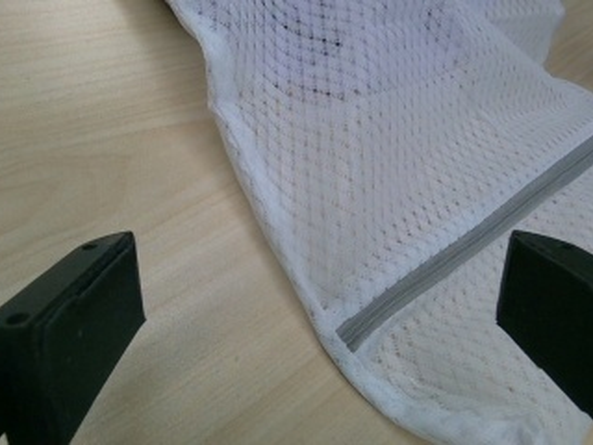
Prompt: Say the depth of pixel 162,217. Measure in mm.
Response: approx. 157 millimeters

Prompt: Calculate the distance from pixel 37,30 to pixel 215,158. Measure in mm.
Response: approx. 100 millimeters

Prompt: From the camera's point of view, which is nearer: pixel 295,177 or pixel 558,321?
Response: pixel 558,321

